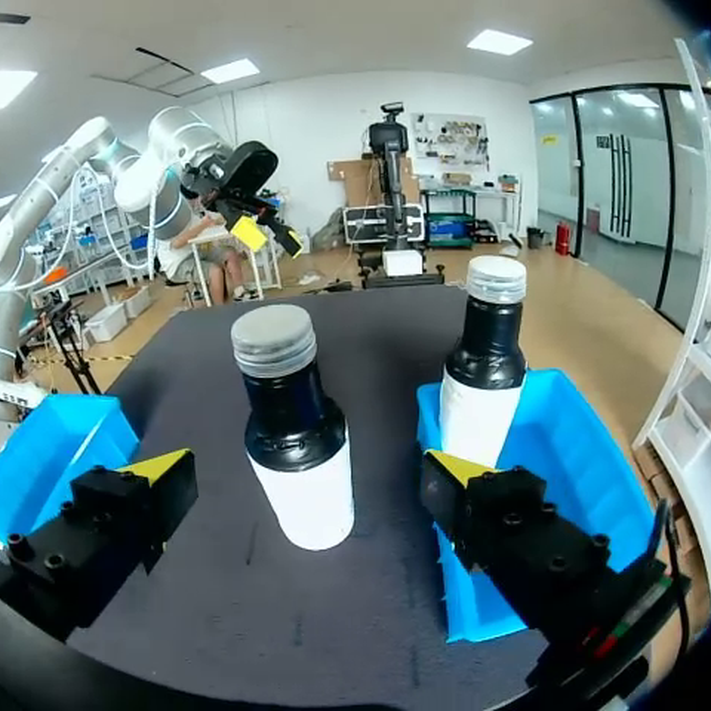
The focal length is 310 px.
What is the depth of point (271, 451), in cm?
16.0
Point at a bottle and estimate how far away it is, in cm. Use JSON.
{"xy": [298, 433], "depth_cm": 15.8}
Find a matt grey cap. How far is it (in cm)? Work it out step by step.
Location: (274, 336)
Edges: (234, 348), (315, 334)
Span in the image = √((315 - 234)² + (348 - 334)²) = 82 px
Actual span ≈ 3.7 cm
Distance = focal length × actual span / span in the image = 310 × 3.7 / 82 = 14.0 cm
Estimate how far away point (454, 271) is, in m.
2.791
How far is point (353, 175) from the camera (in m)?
3.448
